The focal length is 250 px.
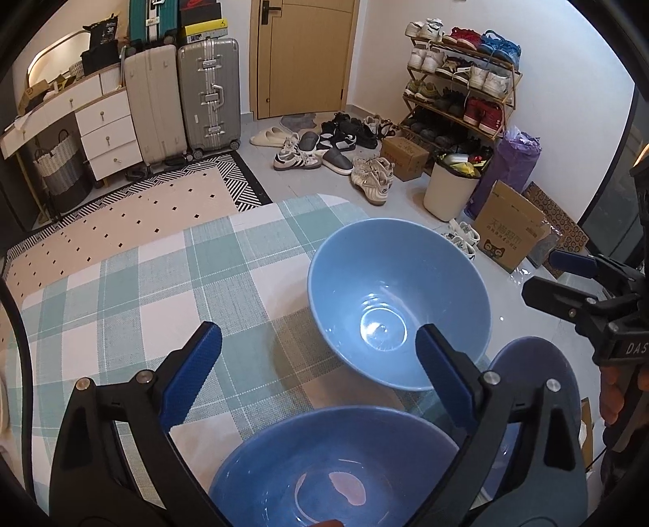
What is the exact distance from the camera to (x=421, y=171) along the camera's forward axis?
173.4 cm

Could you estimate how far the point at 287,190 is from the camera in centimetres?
152.6

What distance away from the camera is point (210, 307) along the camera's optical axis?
30.1cm

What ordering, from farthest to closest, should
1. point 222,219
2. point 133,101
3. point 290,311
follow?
point 133,101, point 222,219, point 290,311

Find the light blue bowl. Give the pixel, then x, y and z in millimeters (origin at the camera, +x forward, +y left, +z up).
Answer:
(400, 300), at (321, -112, -62)

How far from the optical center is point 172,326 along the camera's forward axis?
0.899ft

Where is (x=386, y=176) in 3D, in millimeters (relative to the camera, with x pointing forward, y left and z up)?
(1489, -443, 501)

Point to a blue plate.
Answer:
(531, 365)

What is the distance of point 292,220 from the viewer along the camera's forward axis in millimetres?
425

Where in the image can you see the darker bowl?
[325, 466]

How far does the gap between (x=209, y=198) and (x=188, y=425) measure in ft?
4.817

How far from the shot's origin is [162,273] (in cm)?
32.5

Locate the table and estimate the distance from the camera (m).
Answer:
(122, 284), 0.301 m

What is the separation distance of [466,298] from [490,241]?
1326mm

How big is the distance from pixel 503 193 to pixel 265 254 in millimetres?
1357

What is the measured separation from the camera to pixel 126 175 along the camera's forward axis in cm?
146.7

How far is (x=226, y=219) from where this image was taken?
1.357 feet

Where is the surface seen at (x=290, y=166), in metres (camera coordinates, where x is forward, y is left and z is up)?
(1.669, 0.189, 0.621)

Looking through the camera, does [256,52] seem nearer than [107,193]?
No

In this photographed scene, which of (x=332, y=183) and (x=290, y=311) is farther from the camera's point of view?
(x=332, y=183)

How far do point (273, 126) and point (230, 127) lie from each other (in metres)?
0.691
